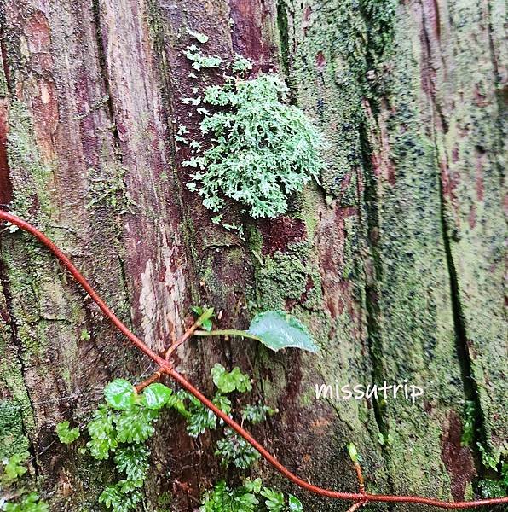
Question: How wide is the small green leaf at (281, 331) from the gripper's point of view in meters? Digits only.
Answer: 0.017

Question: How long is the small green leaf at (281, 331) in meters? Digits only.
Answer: 0.030

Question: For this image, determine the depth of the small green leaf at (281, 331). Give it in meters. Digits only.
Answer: 0.263

